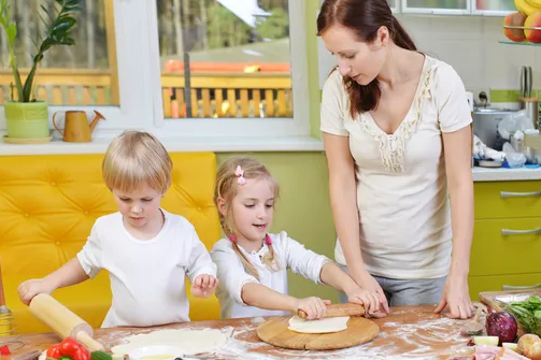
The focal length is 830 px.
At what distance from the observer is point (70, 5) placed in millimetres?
3591

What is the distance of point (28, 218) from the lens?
3.38 metres

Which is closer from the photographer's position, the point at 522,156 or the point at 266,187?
the point at 266,187

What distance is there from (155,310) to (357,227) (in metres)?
0.59

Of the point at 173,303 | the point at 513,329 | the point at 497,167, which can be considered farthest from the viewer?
the point at 497,167

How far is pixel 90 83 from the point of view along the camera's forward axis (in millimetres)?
3772

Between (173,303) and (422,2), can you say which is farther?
(422,2)

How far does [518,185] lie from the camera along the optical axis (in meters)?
3.44

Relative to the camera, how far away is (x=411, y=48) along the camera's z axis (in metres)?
2.21

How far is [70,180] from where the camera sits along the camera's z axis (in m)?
3.37

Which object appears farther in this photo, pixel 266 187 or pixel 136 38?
pixel 136 38

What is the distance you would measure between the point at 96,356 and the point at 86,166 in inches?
72.4

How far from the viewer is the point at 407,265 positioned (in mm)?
2238

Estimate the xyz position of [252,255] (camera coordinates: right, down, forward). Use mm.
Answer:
(-50, 204, 2248)

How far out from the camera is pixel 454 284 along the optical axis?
2.00 meters

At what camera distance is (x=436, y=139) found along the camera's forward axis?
212 centimetres

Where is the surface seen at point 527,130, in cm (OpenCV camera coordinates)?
(114, -22, 372)

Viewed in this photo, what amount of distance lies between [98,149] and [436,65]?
1.77 metres

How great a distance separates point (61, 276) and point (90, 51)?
1.89 metres

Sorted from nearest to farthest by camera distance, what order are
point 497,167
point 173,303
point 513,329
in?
point 513,329 → point 173,303 → point 497,167

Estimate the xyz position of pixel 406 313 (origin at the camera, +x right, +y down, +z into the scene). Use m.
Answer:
(0.32, 0.32, 1.99)

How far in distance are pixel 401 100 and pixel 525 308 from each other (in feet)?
2.09

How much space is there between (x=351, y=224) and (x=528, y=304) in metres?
0.57
